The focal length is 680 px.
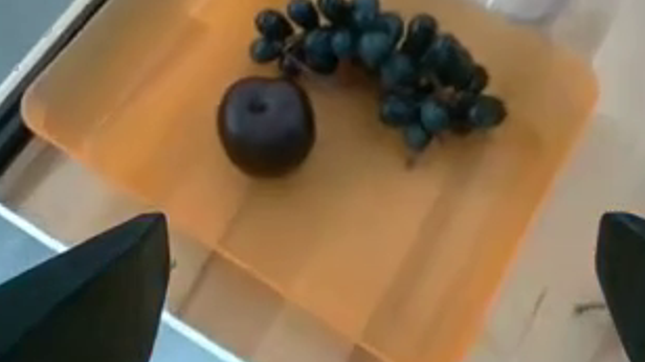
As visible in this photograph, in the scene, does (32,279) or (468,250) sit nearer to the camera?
(32,279)

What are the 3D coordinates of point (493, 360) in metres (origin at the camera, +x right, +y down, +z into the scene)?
(0.090, 0.095, 0.368)

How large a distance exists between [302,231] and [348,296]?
0.146 ft

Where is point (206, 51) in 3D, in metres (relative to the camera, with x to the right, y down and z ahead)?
(-0.074, -0.084, 0.430)

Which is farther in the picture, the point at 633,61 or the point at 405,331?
the point at 633,61

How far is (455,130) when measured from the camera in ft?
1.284

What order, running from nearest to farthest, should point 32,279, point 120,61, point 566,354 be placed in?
point 32,279 < point 566,354 < point 120,61

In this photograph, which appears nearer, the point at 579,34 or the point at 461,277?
the point at 461,277

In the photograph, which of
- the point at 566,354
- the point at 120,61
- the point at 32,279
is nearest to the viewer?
the point at 32,279

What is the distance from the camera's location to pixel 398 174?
403mm

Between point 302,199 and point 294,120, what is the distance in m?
0.055

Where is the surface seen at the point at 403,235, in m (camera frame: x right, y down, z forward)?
(0.046, 0.030, 0.390)

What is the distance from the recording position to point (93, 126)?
0.410 meters

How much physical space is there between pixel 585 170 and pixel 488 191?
6.0cm

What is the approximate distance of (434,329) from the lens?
1.225 ft

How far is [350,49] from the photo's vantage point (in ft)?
1.254

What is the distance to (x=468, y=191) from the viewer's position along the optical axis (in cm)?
39.8

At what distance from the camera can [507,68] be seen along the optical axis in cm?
39.2

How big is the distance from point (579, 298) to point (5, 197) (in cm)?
33.2

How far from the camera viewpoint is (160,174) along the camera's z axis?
15.86 inches

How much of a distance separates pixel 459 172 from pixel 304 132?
99 millimetres

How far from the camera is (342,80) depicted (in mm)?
421
